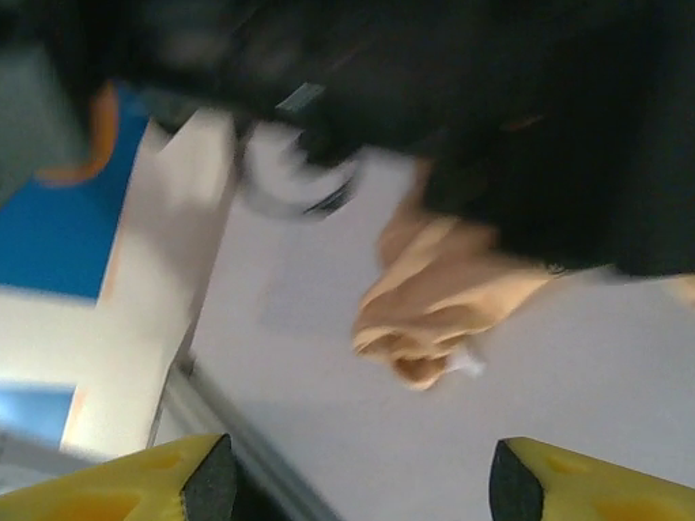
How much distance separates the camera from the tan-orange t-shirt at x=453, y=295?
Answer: 365 mm.
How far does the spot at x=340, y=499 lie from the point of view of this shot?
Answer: 453 mm.
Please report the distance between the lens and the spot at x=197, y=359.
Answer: 744 mm.
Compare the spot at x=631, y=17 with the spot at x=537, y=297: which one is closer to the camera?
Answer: The spot at x=631, y=17.
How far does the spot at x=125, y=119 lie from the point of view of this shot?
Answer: 711 mm.
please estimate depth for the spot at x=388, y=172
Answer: 492 mm.
